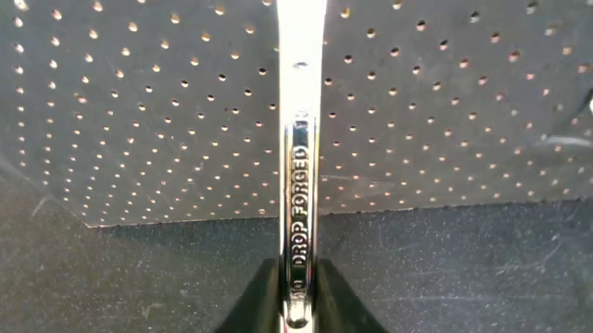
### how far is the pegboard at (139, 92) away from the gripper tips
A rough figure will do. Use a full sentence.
From the end effector fingertips to the pegboard at (139, 92) it is 16 centimeters.

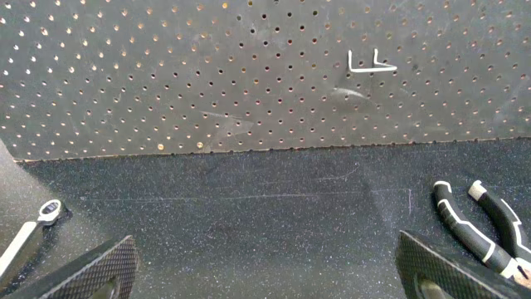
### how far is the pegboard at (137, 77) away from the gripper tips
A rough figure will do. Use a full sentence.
From the end effector fingertips to the pegboard at (137, 77) it is 28 centimeters.

